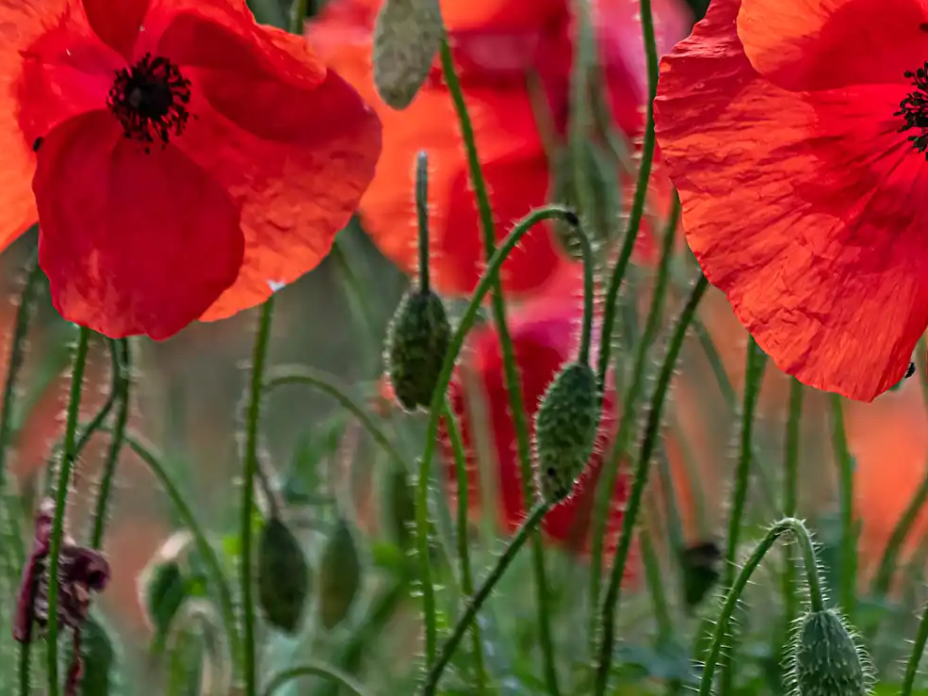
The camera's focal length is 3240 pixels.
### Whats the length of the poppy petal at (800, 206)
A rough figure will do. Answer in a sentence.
The longest measurement of the poppy petal at (800, 206) is around 5 cm.

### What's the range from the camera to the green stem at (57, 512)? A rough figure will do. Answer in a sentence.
Seen from the camera, the green stem at (57, 512) lies at a depth of 45 cm.

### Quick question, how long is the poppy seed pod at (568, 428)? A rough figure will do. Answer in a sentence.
At full length, the poppy seed pod at (568, 428) measures close to 2 cm.

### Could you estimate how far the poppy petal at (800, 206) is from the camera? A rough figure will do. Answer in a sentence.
Relative to the camera, the poppy petal at (800, 206) sits at a depth of 44 cm.

